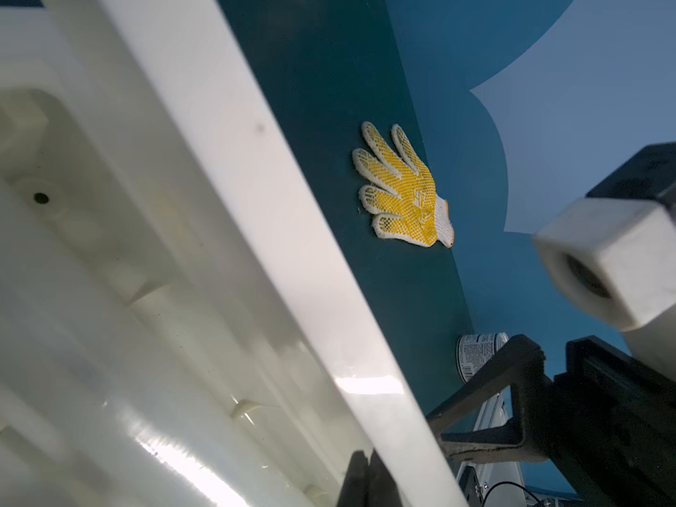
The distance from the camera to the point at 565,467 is 15.2 cm.
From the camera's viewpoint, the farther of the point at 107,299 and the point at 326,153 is the point at 326,153.
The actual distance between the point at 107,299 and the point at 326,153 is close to 21.5 cm.
